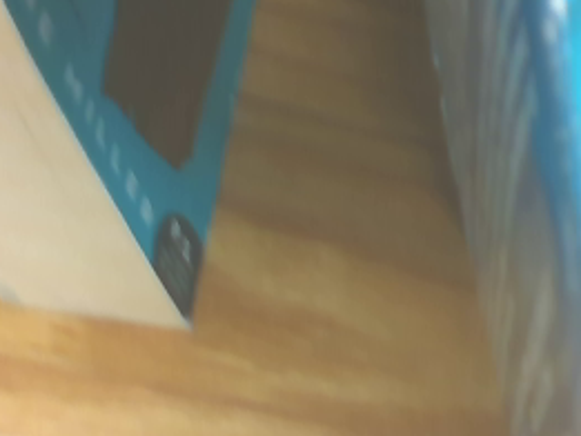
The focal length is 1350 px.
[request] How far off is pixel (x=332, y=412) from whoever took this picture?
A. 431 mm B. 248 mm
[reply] B
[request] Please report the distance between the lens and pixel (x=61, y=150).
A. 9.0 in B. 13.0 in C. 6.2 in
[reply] A
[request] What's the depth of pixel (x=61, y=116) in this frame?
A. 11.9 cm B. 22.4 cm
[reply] B
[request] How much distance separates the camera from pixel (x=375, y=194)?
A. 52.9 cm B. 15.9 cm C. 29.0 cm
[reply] C
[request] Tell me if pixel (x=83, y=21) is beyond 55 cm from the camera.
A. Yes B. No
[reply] B
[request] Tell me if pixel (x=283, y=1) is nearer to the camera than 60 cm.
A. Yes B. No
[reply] A
